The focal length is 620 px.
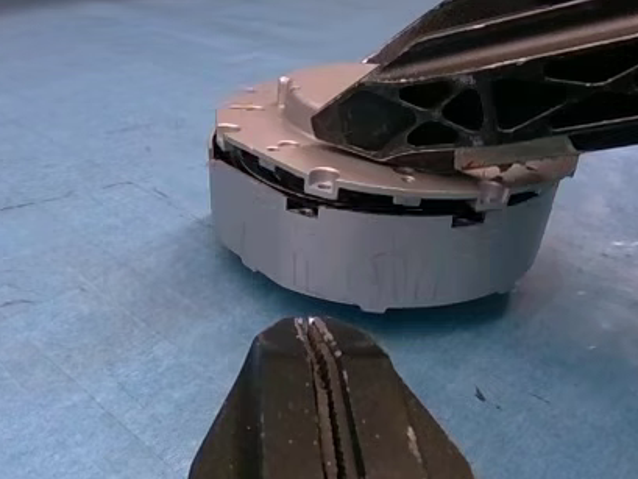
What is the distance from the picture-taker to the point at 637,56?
11.2 cm

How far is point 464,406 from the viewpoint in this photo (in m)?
0.141

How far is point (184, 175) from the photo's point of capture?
23.8 centimetres

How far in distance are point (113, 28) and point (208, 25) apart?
71mm

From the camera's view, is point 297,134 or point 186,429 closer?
point 186,429

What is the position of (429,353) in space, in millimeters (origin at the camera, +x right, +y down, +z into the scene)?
(28, 29, 156)

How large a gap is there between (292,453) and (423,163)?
94 mm

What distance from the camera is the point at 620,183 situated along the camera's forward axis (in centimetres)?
25.9

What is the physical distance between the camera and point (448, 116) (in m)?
0.132

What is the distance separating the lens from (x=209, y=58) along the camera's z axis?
1.270 feet

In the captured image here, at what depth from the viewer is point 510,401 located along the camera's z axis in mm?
144

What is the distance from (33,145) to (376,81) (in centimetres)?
17.1

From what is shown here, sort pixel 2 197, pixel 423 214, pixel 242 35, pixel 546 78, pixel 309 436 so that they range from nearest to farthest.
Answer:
pixel 309 436
pixel 546 78
pixel 423 214
pixel 2 197
pixel 242 35

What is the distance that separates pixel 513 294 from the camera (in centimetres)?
18.3

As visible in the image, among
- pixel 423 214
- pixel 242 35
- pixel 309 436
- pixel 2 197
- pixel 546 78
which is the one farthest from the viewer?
pixel 242 35

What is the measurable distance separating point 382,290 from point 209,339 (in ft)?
0.148

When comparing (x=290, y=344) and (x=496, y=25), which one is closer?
(x=290, y=344)

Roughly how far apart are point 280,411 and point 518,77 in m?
0.079

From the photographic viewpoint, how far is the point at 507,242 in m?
0.158

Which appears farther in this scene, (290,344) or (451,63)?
(451,63)

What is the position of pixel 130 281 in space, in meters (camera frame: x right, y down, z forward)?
(-0.055, 0.012, 0.174)

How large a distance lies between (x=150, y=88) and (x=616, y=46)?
0.856 feet

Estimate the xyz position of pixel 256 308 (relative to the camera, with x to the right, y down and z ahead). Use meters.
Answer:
(-0.017, 0.019, 0.167)
